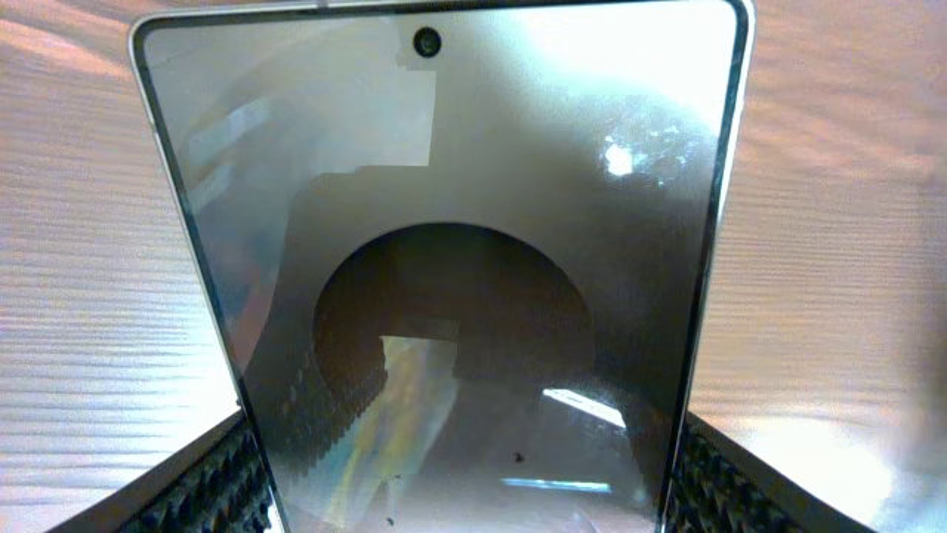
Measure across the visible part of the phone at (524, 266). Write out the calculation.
Physical size ~ 7.6 cm
Endpoints: (198, 268), (709, 265)
Size in the image = sqrt((709 - 198)**2 + (268 - 265)**2) = 511 px
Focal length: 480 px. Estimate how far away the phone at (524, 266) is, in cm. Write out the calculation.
Distance = focal length * physical size / size in the image = 480 * 7.6 / 511 = 7.1 cm
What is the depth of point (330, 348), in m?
0.08
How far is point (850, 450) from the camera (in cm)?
36.8
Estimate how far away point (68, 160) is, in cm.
18.9
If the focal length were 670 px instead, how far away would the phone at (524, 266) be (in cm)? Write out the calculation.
Distance = focal length * physical size / size in the image = 670 * 7.6 / 511 = 10.0 cm
